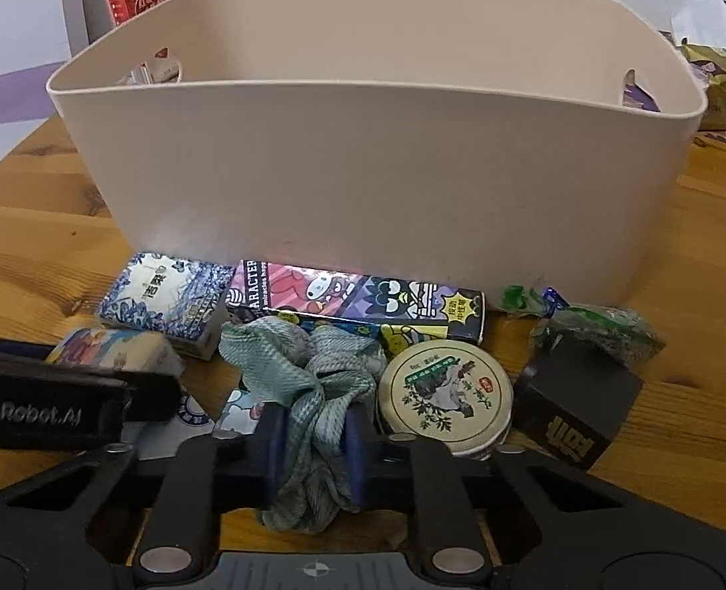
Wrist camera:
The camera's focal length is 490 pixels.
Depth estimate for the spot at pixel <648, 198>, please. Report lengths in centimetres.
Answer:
approx. 16.0 cm
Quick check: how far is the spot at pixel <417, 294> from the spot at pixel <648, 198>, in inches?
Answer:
approx. 4.1 in
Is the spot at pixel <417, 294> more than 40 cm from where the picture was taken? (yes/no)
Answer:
no
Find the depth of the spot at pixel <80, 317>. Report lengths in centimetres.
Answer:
approx. 24.5 cm
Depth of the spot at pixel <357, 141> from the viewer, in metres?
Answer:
approx. 0.161 m
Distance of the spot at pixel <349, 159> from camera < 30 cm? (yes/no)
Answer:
yes
